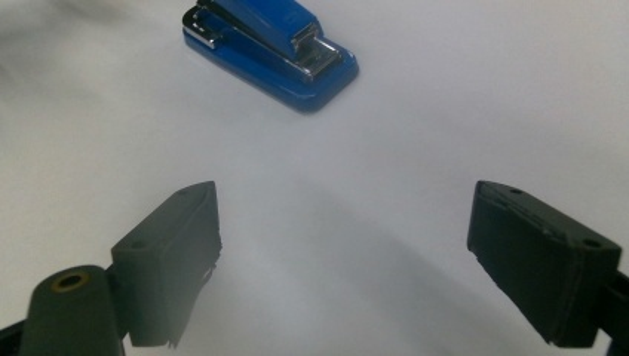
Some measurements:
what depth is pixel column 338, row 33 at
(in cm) The depth is 21.9 centimeters.
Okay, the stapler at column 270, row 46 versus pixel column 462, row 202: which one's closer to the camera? Pixel column 462, row 202 is nearer.
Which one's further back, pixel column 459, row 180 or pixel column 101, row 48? That would be pixel column 101, row 48.
